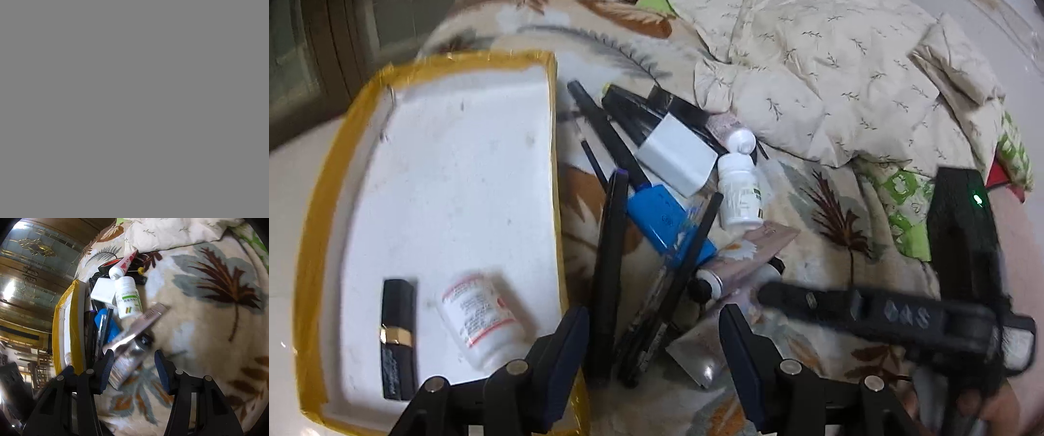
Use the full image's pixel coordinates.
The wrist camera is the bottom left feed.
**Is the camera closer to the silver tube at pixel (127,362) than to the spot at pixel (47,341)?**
yes

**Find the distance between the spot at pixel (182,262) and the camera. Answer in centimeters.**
about 11.7 cm

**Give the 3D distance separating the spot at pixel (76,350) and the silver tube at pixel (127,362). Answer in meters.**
about 0.127 m

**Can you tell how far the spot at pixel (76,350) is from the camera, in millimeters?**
about 187 mm

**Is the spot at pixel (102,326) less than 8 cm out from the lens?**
no

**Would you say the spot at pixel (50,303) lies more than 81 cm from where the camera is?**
yes

